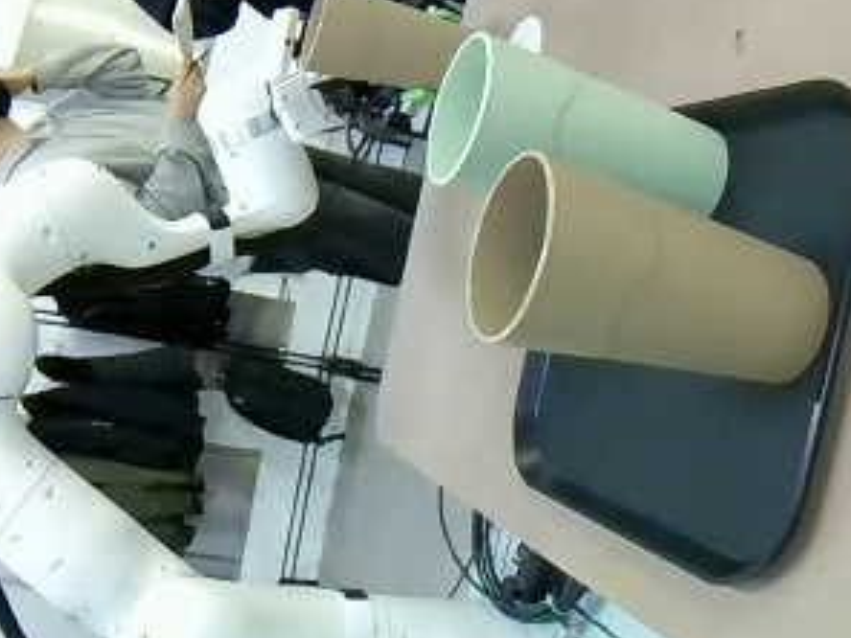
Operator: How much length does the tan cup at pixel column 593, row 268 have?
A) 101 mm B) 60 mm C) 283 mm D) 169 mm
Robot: D
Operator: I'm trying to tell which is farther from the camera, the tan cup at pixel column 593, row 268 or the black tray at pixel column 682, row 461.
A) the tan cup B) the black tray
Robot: B
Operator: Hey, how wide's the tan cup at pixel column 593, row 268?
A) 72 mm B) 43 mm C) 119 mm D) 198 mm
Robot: A
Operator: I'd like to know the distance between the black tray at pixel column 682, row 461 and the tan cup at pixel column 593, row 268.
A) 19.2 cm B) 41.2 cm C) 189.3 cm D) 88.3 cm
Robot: A
